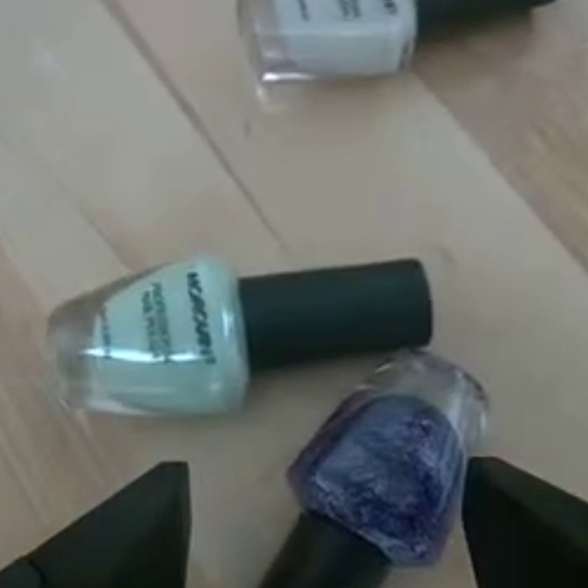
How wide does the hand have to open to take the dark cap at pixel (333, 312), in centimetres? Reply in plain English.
Measured across, the dark cap at pixel (333, 312) comes to 1.5 centimetres.

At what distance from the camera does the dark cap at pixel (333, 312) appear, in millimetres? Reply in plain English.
Along the camera's viewing axis, the dark cap at pixel (333, 312) is 126 millimetres out.

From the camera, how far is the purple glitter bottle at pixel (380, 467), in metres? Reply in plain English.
Looking through the camera, the purple glitter bottle at pixel (380, 467) is about 0.118 metres away.

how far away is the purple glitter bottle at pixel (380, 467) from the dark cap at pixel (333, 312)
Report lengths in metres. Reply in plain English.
Measured in 3D, the distance from the dark cap at pixel (333, 312) to the purple glitter bottle at pixel (380, 467) is 0.027 metres.

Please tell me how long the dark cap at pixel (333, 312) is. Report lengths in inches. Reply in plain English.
The maximum extent of the dark cap at pixel (333, 312) is roughly 1.2 inches.

